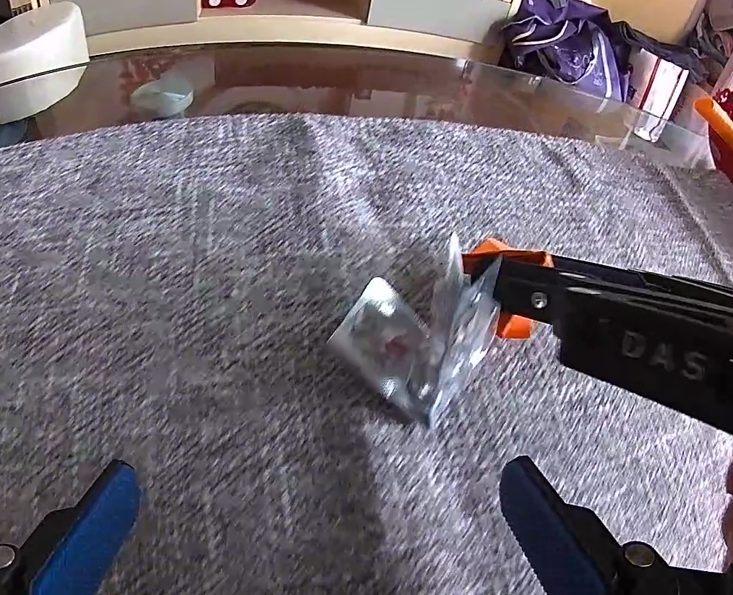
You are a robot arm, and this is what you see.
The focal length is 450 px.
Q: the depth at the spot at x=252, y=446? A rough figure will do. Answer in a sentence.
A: The depth is 14 cm.
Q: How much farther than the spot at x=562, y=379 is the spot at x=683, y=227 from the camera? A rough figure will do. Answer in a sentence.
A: The spot at x=683, y=227 sits 11 cm further back.
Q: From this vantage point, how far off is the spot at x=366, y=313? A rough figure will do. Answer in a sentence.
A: Its depth is about 16 cm.
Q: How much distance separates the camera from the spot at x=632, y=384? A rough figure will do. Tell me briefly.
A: Close to 8 cm.
